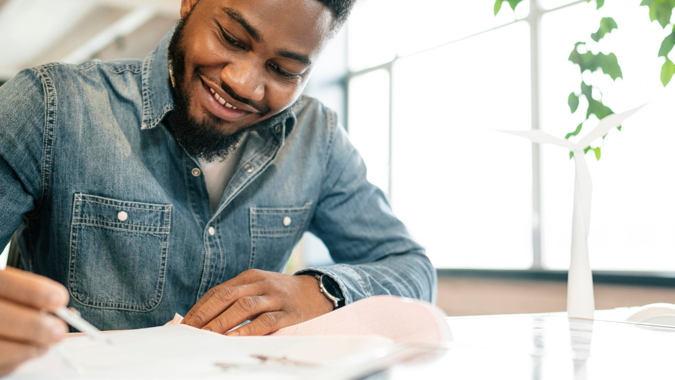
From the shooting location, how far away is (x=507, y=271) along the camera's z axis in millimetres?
3860

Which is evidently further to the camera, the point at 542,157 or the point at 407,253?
the point at 542,157

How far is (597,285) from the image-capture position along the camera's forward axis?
3333 mm

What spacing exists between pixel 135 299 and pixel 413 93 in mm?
3880

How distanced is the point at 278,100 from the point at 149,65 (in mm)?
257

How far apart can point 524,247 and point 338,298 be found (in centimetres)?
324

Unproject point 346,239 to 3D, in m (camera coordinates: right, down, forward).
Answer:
(0.02, 0.10, 1.41)

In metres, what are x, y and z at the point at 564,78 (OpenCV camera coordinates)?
(1.18, -0.59, 3.80)

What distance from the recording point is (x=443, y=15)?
15.1 ft

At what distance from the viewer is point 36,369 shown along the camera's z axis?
492 mm

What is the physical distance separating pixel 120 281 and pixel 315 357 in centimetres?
69

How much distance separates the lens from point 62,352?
0.55 m

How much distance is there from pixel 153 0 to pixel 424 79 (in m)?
2.00

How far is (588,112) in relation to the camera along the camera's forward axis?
4.67 feet

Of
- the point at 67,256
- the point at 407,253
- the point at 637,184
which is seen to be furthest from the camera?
the point at 637,184

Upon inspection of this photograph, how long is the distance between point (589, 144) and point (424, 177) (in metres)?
3.63

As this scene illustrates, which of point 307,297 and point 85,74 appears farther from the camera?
point 85,74

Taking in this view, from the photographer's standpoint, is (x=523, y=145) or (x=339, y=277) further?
(x=523, y=145)

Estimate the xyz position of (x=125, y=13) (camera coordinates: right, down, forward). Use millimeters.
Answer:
(-1781, -1477, 5756)

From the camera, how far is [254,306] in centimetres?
84

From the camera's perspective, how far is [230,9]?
1104 mm

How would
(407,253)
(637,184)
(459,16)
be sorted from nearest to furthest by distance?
1. (407,253)
2. (637,184)
3. (459,16)

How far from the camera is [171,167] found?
3.98ft
